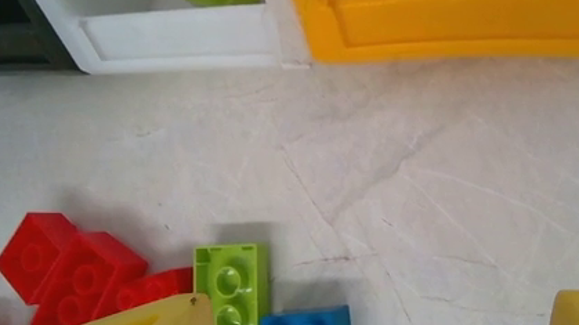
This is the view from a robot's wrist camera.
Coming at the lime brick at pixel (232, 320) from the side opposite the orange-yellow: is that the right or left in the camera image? Left
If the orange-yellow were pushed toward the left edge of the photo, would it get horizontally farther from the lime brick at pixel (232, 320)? No
